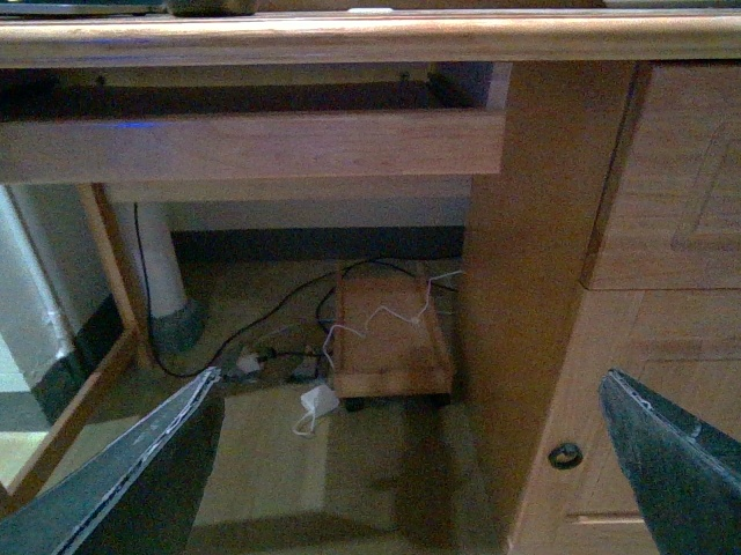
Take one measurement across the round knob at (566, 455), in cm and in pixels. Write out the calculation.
Physical size ≈ 3.9 cm
Edge pixels: (552, 465), (579, 447)
Apparent size = √((579 - 552)² + (465 - 447)²) = 32 px
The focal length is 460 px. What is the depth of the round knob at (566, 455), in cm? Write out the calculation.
Distance from the camera = focal length × physical size / apparent size = 460 × 3.9 / 32 = 56.1 cm
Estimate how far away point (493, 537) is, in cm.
74.8
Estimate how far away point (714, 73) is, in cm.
33.3
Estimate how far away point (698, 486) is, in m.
0.07
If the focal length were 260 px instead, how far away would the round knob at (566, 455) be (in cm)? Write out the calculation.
Distance from the camera = focal length × physical size / apparent size = 260 × 3.9 / 32 = 31.7 cm
